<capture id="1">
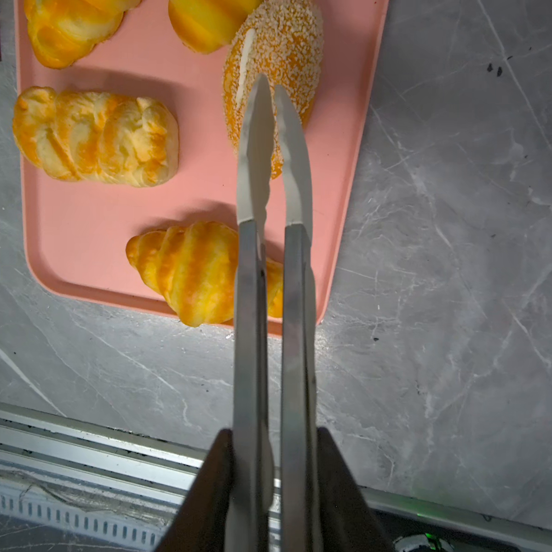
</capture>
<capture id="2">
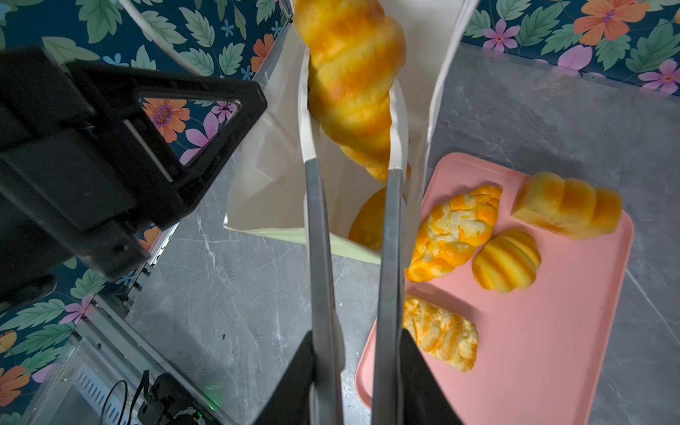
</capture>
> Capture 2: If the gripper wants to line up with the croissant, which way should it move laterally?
right
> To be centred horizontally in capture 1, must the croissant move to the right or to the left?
right
